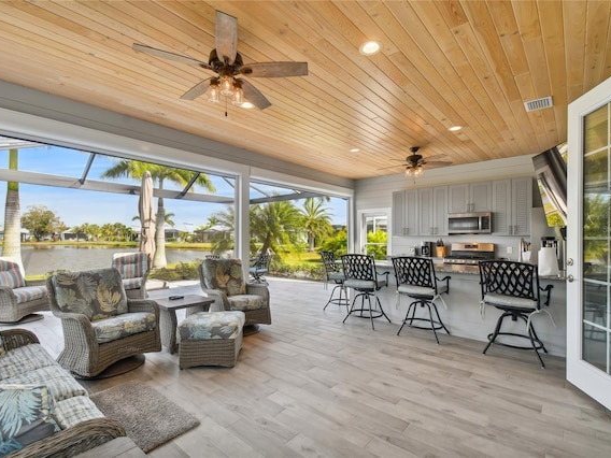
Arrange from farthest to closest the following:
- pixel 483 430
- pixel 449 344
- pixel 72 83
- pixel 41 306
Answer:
pixel 41 306 > pixel 449 344 > pixel 72 83 > pixel 483 430

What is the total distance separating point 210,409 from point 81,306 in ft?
5.71

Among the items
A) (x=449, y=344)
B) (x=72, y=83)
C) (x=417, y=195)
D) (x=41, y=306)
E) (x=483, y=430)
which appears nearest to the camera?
(x=483, y=430)

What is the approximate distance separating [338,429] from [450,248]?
542cm

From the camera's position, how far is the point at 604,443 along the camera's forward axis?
205 cm

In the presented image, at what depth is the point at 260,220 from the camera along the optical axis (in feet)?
31.9

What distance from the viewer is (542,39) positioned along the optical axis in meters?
2.41

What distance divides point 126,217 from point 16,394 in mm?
4726

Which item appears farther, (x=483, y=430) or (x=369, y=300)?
(x=369, y=300)

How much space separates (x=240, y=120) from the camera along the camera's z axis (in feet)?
13.4

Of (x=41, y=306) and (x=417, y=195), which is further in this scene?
(x=417, y=195)

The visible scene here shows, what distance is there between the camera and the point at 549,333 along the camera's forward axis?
356 centimetres

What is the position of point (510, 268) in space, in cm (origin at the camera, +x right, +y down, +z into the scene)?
(215, 41, 332)

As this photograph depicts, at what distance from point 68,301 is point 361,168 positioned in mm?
5734

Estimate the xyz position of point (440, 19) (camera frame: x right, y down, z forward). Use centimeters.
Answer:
(94, -146, 218)

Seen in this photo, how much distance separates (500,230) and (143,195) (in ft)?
21.3

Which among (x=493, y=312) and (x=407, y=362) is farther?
(x=493, y=312)

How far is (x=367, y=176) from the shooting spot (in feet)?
26.1

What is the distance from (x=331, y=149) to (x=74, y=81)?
371 cm

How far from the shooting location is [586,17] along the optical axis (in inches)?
85.4

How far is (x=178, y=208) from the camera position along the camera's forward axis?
5675 mm

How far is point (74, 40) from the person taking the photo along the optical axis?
237 cm

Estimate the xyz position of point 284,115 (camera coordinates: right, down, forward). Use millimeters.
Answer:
(-271, -1434, 3892)
